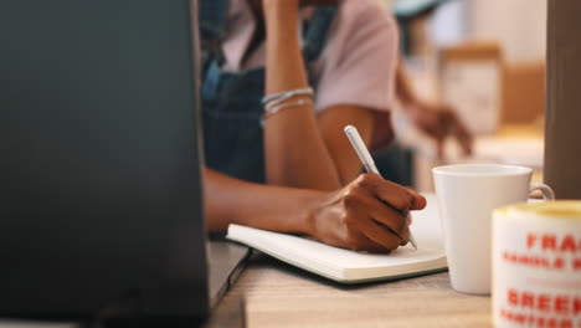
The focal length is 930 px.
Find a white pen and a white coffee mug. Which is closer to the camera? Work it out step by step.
White pen: pixel (366, 159), depth ≈ 87.3 cm
White coffee mug: pixel (476, 215), depth ≈ 74.6 cm
Depths: 74.6 < 87.3
Answer: white coffee mug
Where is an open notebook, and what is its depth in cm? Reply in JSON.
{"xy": [349, 259], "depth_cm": 82.8}
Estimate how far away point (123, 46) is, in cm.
67.6
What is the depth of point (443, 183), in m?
0.755
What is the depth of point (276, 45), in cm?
128.5
